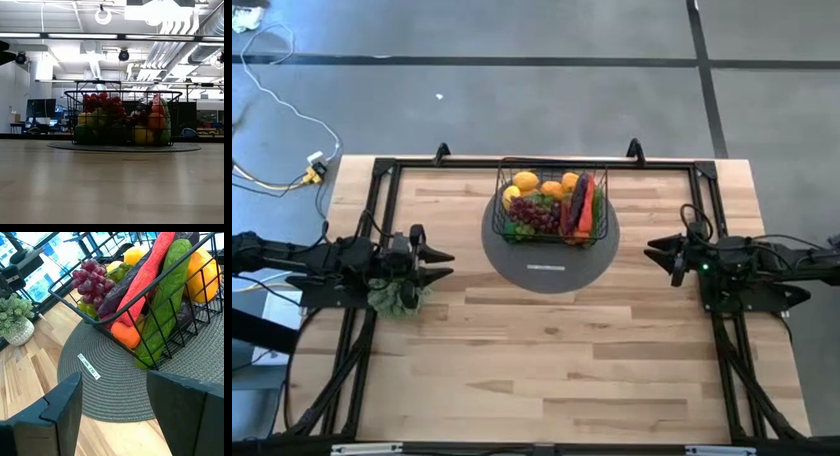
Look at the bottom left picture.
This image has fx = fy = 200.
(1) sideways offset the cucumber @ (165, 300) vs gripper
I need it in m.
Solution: 0.068 meters right, roughly.
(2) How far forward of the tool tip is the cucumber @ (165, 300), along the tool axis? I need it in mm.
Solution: Around 141 millimeters to go.
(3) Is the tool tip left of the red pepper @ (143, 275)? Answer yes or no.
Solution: yes
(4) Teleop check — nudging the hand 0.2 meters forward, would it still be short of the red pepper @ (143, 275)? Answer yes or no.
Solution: no
